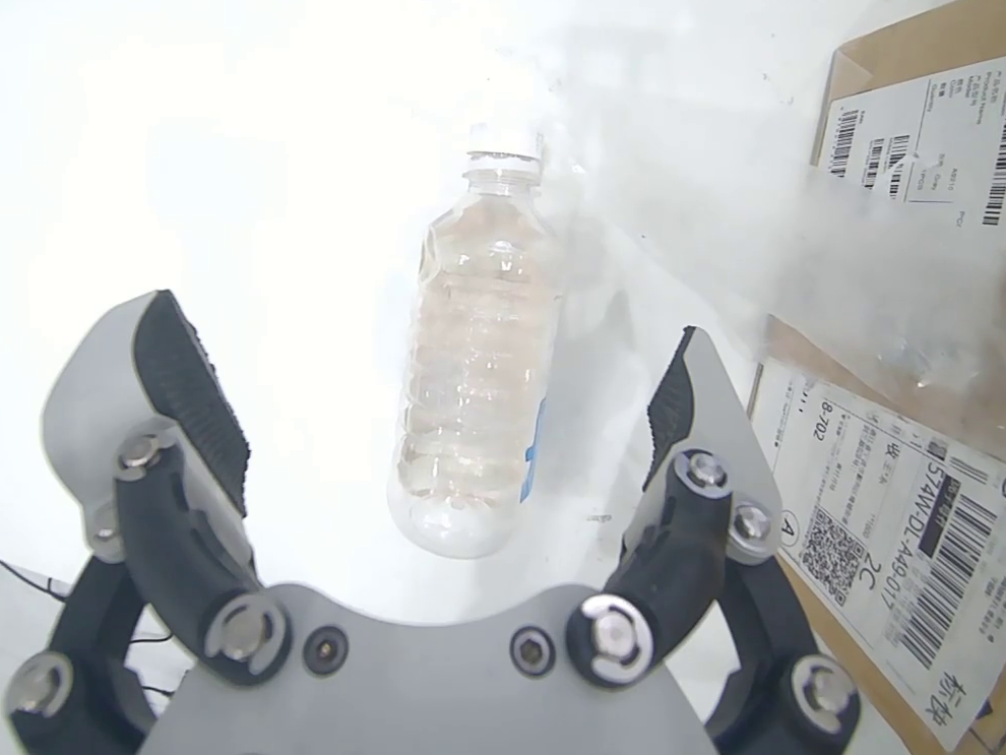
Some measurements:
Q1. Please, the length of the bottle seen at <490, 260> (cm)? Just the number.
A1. 17.6

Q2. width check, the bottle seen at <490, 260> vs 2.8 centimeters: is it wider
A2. Yes

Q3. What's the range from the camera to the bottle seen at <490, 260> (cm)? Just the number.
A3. 18.0

